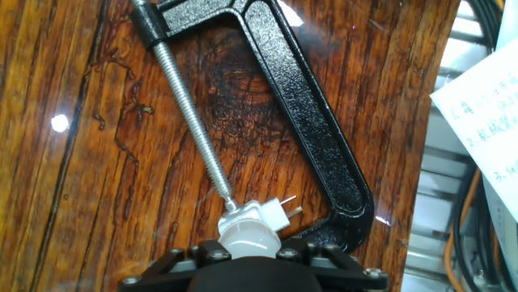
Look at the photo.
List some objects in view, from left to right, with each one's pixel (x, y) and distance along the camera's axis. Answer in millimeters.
black metal G-clamp: [275, 47]; 357 mm
black cable: [458, 247]; 351 mm
orange cable: [469, 197]; 361 mm
white paper sheet: [481, 105]; 284 mm
orange cable: [496, 255]; 340 mm

